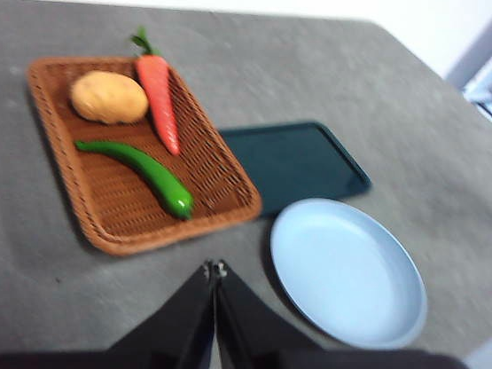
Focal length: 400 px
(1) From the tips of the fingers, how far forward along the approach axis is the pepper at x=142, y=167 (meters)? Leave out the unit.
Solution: 0.326
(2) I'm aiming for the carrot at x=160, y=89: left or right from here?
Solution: left
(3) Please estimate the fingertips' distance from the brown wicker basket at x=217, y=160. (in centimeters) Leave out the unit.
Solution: 35.4
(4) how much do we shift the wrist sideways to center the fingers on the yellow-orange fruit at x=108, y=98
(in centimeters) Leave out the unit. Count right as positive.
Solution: -12.7
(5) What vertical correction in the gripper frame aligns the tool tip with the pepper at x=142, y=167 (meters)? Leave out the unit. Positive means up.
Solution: -0.062
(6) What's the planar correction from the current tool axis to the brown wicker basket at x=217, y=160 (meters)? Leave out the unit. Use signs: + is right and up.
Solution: [0.003, -0.062]
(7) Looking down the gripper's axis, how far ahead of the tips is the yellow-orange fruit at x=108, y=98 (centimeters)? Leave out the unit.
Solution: 37.3
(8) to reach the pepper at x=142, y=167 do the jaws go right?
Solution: No.
